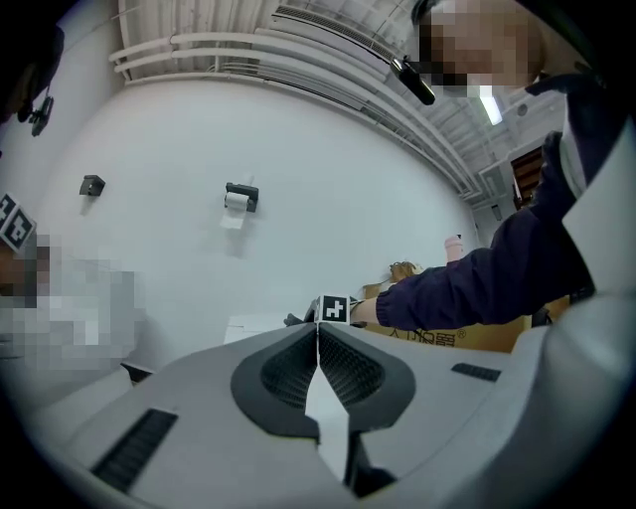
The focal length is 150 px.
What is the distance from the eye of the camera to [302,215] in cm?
87.4

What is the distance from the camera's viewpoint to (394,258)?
110.6cm

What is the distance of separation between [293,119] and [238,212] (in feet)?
3.322

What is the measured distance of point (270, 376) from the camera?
5.8 cm

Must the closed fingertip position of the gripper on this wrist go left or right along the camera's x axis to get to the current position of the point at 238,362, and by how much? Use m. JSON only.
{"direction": "left", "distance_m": 0.044}

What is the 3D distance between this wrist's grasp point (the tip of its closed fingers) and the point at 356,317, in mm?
275

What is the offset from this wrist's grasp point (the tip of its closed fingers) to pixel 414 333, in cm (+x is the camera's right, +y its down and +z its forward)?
(42.1, 30.5, 43.9)

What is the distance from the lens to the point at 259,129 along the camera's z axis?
0.880 metres

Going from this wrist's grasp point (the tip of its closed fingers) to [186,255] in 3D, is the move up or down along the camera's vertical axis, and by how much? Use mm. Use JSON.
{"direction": "up", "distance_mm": 37}

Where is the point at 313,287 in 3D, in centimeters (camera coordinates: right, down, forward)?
(-2.4, 19.3, 80.8)

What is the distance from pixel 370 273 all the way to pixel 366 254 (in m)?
0.138

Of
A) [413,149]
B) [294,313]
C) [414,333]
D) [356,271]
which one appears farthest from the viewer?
[413,149]

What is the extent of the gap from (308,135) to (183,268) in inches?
49.89

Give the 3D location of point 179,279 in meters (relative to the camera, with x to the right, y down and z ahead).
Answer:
(-0.657, 0.129, 0.557)

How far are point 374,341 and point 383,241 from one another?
1129 millimetres

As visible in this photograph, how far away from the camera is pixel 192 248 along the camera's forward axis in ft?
1.995

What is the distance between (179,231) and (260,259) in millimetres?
454

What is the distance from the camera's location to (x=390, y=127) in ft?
5.147

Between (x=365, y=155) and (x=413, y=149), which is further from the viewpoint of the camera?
(x=413, y=149)

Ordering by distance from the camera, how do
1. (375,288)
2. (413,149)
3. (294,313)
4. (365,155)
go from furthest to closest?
(413,149) > (365,155) > (375,288) > (294,313)

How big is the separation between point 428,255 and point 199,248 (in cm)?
186.0

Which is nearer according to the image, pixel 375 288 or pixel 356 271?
pixel 375 288

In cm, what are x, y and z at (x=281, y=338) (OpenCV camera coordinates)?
(-2.2, 5.1, 8.1)

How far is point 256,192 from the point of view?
0.706 metres

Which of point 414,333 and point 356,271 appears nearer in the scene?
point 414,333

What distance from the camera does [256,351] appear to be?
0.065 meters

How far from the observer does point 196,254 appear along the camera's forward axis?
611mm
